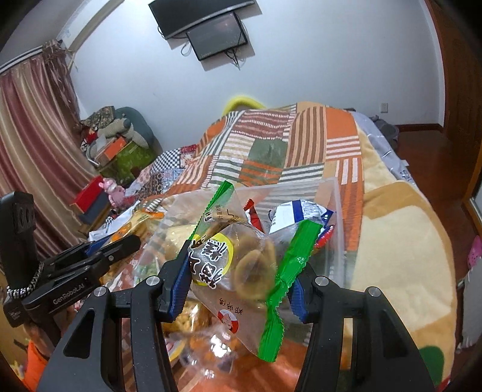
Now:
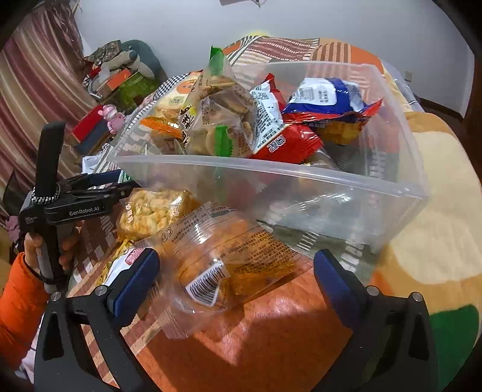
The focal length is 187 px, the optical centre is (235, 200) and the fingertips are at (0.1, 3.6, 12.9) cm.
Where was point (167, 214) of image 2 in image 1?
[189, 318]
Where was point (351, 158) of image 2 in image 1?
[317, 262]
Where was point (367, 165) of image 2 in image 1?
[328, 267]
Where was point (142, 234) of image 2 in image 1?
[173, 329]
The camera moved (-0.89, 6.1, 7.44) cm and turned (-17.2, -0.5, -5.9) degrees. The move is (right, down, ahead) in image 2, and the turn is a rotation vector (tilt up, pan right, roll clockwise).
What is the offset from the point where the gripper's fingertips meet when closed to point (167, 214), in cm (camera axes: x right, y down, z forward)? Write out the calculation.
Same point in image 1: (189, 318)
Lens distortion: too large to triangulate
Depth by eye ≈ 14.1 cm
Right of the camera ≈ -5.4 cm
Down from the camera ≈ 1.1 cm
Offset = (right, down, depth) − fingertips = (-5.4, 1.1, 14.1) − (0.1, 3.6, 12.9) = (-5.5, -2.5, 1.2) cm
Between the fingers? no
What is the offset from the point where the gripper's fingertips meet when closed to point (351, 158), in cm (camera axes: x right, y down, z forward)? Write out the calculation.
Same point in image 1: (317, 262)
Lens distortion: too large to triangulate
Depth by eye ≈ 14.1 cm
Right of the camera ≈ 10.4 cm
Down from the camera ≈ -3.8 cm
Offset = (right, down, depth) − fingertips = (10.4, -3.8, 14.1) − (0.1, 3.6, 12.9) = (10.3, -7.4, 1.2) cm
Between the fingers? no
